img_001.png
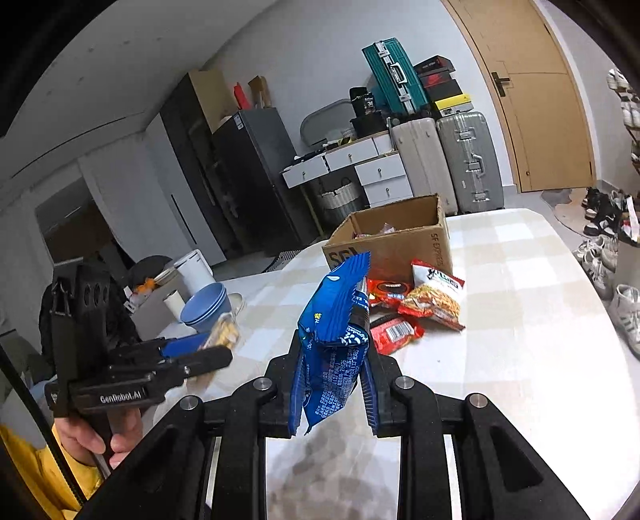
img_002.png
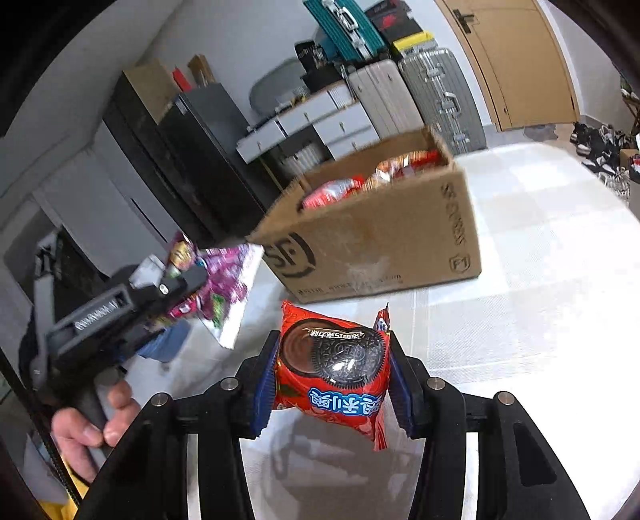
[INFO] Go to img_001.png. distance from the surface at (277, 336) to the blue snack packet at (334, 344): 0.363 m
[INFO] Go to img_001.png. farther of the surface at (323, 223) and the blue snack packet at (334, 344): the surface at (323, 223)
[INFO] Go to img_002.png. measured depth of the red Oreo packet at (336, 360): 0.094 m
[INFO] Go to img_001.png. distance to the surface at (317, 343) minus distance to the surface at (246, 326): -0.403 m
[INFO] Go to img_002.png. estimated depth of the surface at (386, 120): 1.257 m
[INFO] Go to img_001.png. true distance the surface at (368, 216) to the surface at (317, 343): 0.427 m
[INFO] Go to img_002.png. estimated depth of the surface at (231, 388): 0.070 m
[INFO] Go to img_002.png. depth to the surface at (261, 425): 0.067 m
